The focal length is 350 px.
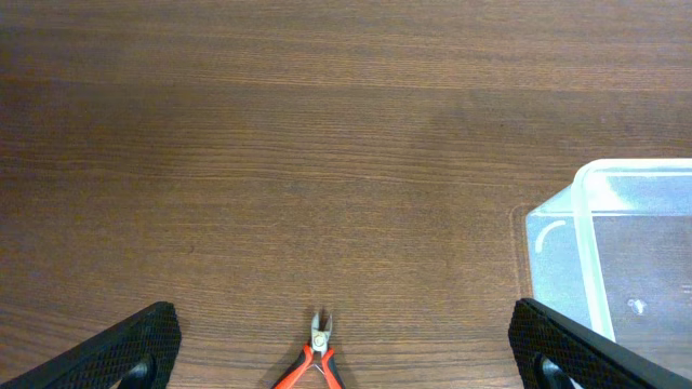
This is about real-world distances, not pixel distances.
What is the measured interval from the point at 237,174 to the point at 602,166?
0.960ft

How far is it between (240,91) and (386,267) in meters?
0.232

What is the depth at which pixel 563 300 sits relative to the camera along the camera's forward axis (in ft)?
0.859

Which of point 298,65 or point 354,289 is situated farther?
point 298,65

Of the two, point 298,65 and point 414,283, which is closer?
point 414,283

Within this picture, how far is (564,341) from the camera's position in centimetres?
7.3

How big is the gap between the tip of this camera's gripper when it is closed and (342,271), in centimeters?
21.4

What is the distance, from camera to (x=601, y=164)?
0.226m

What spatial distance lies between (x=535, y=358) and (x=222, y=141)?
32.7cm

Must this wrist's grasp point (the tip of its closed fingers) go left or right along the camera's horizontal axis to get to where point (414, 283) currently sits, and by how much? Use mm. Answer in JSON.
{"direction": "right", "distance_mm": 60}

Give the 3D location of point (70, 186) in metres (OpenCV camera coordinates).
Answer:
(-0.266, -0.009, 0.335)

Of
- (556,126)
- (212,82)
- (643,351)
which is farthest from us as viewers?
(212,82)

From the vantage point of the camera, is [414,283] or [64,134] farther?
[64,134]

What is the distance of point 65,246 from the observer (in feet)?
1.039

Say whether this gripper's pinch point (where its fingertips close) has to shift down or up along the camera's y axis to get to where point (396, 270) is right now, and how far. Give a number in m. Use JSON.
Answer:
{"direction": "down", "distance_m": 0.032}

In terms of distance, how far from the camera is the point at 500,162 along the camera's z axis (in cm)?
33.6

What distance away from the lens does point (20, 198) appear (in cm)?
33.2

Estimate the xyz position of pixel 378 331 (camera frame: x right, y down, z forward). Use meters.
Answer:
(0.027, 0.113, 0.291)

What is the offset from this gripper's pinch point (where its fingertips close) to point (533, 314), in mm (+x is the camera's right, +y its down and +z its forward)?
(47, -4, -10)

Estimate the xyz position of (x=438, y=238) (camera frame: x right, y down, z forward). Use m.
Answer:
(0.082, 0.038, 0.314)

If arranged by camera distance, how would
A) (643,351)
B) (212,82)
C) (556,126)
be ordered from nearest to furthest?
(643,351)
(556,126)
(212,82)

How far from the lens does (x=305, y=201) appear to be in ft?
1.073

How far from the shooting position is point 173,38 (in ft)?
1.274

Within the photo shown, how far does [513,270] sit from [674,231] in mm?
152

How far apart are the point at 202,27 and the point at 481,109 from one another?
318mm

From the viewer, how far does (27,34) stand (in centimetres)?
39.3

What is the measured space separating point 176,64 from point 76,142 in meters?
0.128
